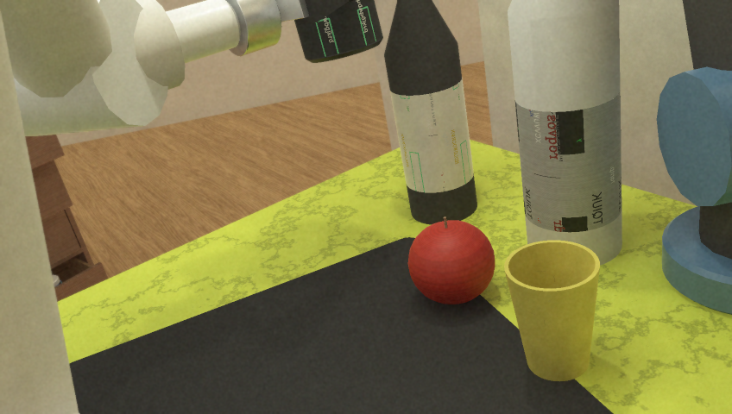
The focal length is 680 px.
camera range to the cup @ 555,310: 18.2 in.
camera range to the point at 530,279: 20.3 in.
the point at 517,208 depth: 29.3 in.
